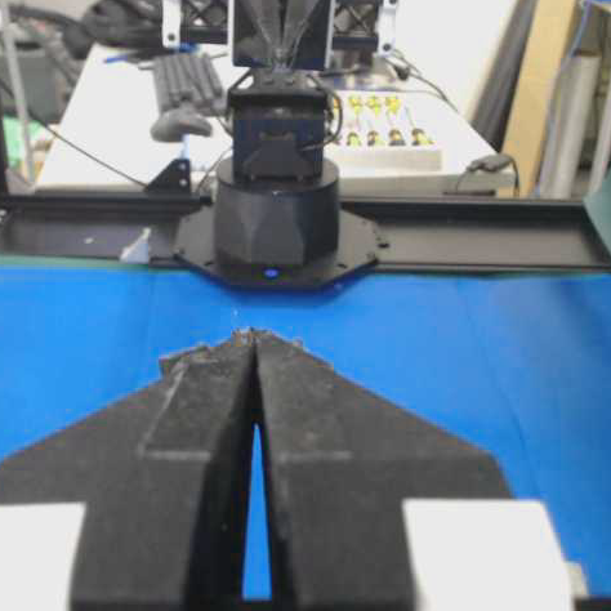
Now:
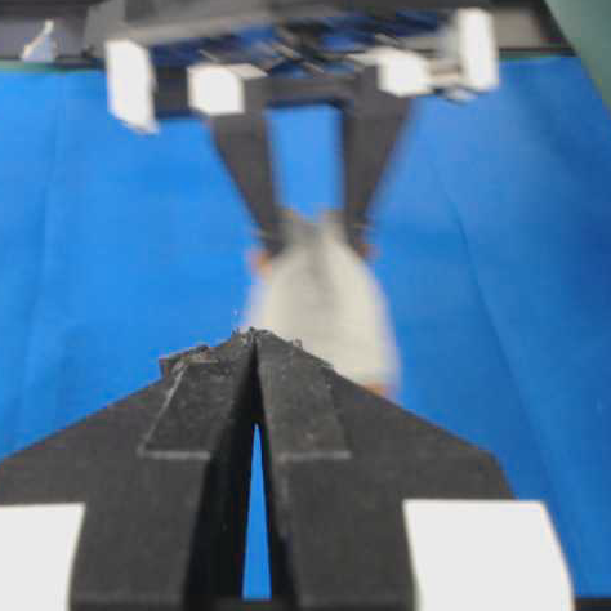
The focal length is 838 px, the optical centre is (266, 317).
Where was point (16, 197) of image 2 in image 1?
[108, 379]
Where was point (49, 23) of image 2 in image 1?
[147, 230]
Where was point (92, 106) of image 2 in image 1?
[179, 301]
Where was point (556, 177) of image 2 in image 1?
[607, 383]
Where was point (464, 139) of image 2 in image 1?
[519, 345]
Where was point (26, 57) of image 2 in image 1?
[124, 257]
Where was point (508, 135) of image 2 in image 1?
[561, 344]
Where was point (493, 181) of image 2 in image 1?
[547, 384]
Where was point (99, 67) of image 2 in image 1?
[188, 268]
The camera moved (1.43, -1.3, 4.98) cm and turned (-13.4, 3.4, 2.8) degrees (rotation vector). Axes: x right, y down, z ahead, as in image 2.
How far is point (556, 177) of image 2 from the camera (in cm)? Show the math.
Same point in image 1: (607, 383)
Lens distortion: small
Corrected for the turn = (607, 383) rotated by (13.4, -3.4, -2.8) degrees = (552, 171)
Disparity in y = 171 − 177 = -6 px, too small to triangulate
Depth by eye ≈ 64.0 cm
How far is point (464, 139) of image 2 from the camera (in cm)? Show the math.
Same point in image 1: (519, 345)
Lens distortion: small
Corrected for the turn = (519, 345) rotated by (13.4, -3.4, -2.8) degrees = (466, 136)
Disparity in y = 136 − 139 = -3 px, too small to triangulate
Depth by eye ≈ 67.5 cm
